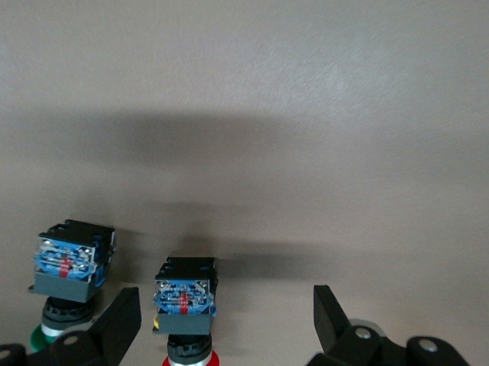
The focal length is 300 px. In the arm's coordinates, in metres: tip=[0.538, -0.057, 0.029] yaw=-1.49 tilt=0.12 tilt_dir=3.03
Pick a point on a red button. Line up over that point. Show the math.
Red button: pixel (185, 296)
Spot straight below the gripper: (230, 260)
Error right in the image ≈ -0.026 m
Error up in the image ≈ -0.010 m
Image right, in the arm's axes = (cos(yaw), sin(yaw)) = (cos(-1.49), sin(-1.49)) = (0.081, -0.997)
Image up, in the arm's axes = (-sin(yaw), cos(yaw)) = (0.997, 0.081)
Move = error right × image right + error up × image up = -0.026 × (0.081, -0.997) + (-0.010) × (0.997, 0.081) = (-0.012, 0.025) m
Target = tip + move = (0.538, -0.057) + (-0.012, 0.025) = (0.526, -0.032) m
Distance to move = √((-0.012)² + 0.025²) = 0.028 m
Lined up before the move (within 0.02 m)? 0.028 ≥ 0.02, so no
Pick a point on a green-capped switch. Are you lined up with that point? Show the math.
Green-capped switch: pixel (68, 268)
Spot straight below the gripper: (230, 260)
Error right in the image ≈ -0.094 m
Error up in the image ≈ 0.009 m (measured in the arm's xy plane; from this camera angle, the point appears below the landing spot)
Image right, in the arm's axes = (cos(yaw), sin(yaw)) = (cos(-1.49), sin(-1.49)) = (0.081, -0.997)
Image up, in the arm's axes = (-sin(yaw), cos(yaw)) = (0.997, 0.081)
Move = error right × image right + error up × image up = -0.094 × (0.081, -0.997) + 0.009 × (0.997, 0.081) = (0.001, 0.094) m
Target = tip + move = (0.538, -0.057) + (0.001, 0.094) = (0.539, 0.037) m
Distance to move = √(0.001² + 0.094²) = 0.094 m
Lined up (within 0.02 m)? 0.094 ≥ 0.02, so no
